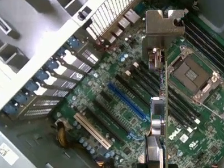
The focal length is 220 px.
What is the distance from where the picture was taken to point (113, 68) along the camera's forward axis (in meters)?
0.421

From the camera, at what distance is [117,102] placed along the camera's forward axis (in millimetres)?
414

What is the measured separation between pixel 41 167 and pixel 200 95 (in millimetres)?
278

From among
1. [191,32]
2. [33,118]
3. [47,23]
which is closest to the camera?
[33,118]

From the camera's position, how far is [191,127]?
37.7 centimetres

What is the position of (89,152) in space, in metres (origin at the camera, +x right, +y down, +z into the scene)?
(-0.040, 0.123, 0.409)

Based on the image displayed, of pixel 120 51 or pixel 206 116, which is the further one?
pixel 120 51

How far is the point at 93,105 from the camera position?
421 millimetres

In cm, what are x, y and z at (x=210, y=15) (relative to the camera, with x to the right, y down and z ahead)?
(17.4, -12.2, 37.8)

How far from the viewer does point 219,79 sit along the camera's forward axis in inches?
14.91

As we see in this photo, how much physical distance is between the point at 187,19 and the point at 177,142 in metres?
0.227

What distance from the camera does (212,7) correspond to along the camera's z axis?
1.135ft

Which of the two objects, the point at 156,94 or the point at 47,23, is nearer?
the point at 156,94

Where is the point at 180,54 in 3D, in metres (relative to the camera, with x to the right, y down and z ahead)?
(0.127, -0.054, 0.402)

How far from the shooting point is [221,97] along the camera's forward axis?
38.3cm

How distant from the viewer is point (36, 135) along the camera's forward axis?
1.112 ft

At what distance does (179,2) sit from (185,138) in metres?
0.251

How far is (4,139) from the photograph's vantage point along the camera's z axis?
281mm

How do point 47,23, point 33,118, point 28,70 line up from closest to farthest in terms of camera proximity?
point 28,70
point 33,118
point 47,23

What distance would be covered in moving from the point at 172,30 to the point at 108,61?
0.298 m

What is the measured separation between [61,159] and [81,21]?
0.653 feet

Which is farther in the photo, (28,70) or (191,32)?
(191,32)

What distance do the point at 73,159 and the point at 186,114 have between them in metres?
0.206
